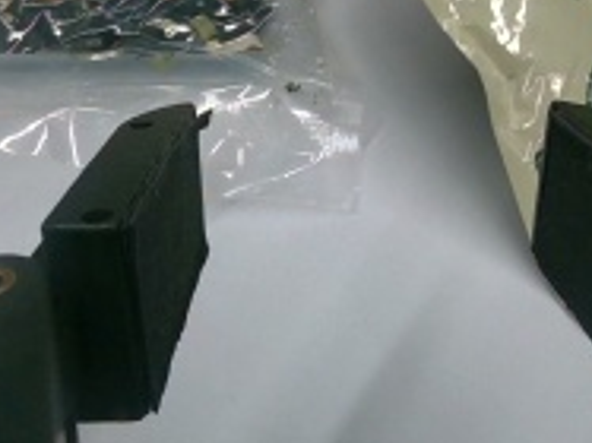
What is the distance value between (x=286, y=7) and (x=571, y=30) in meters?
0.087

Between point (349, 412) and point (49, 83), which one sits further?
point (49, 83)

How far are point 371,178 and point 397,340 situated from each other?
1.88 inches

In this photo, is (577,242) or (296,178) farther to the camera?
(296,178)

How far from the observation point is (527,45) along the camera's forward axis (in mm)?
173

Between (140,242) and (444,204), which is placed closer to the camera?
(140,242)

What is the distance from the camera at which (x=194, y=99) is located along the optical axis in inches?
7.32

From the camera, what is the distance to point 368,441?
0.150 m

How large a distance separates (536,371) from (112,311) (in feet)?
0.374

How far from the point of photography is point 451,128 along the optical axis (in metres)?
0.201

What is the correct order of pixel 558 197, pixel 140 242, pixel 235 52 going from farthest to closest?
pixel 235 52
pixel 558 197
pixel 140 242

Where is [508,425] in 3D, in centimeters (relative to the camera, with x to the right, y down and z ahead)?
(4.7, 4.5, 15.3)

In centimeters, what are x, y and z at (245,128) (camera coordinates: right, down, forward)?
(-1.4, -2.6, 18.8)

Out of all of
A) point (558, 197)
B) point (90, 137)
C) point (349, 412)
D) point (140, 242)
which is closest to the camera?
point (140, 242)

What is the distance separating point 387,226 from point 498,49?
5.4 centimetres

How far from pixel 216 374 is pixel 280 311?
21mm

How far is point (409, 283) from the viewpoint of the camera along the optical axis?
17.2 centimetres

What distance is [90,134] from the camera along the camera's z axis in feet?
0.574

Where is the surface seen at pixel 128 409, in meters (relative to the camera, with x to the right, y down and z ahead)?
(-0.020, 0.023, 0.086)

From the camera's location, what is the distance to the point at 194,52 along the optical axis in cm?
19.6

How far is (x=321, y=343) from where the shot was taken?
6.38 inches

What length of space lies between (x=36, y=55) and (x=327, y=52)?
86 mm

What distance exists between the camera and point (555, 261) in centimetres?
10.3
